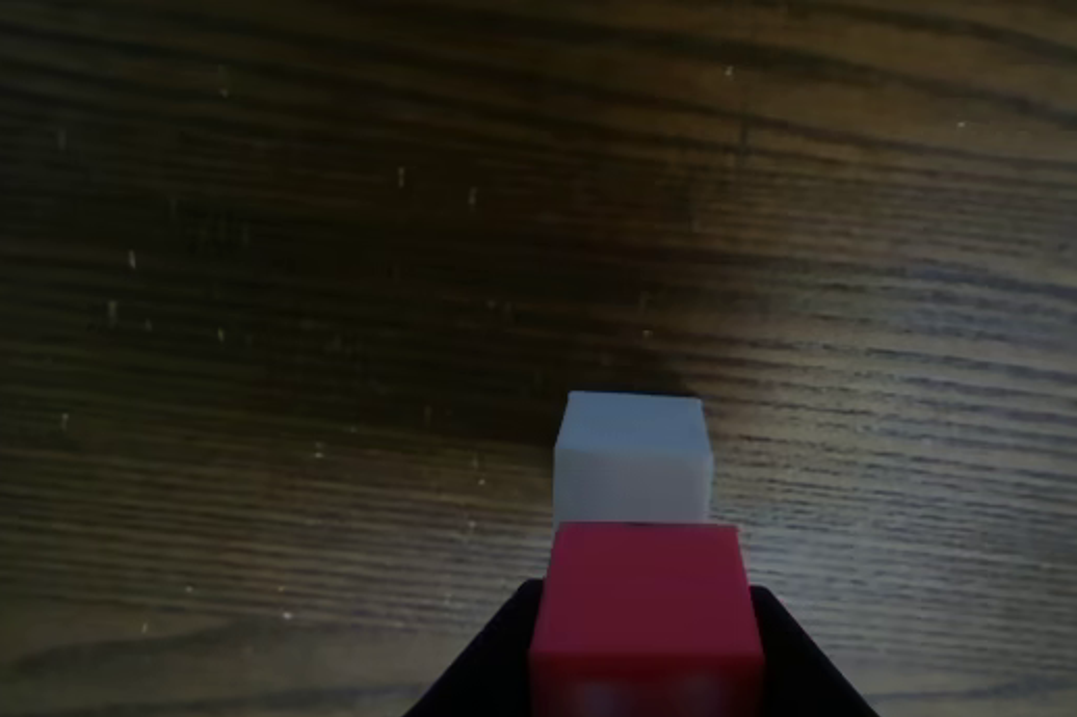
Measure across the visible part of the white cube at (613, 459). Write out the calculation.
Physical size: about 2.6 cm
Opposite edges: (554, 459), (712, 459)
Size in the image = 712 - 554 = 158 px
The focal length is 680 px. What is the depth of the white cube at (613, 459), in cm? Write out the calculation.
Distance from the camera = focal length * physical size / size in the image = 680 * 2.6 / 158 = 11.2 cm
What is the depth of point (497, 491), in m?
0.139
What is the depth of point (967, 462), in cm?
13.7
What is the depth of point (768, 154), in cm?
11.9
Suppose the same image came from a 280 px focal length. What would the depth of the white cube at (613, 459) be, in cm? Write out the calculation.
Distance from the camera = focal length * physical size / size in the image = 280 * 2.6 / 158 = 4.6 cm
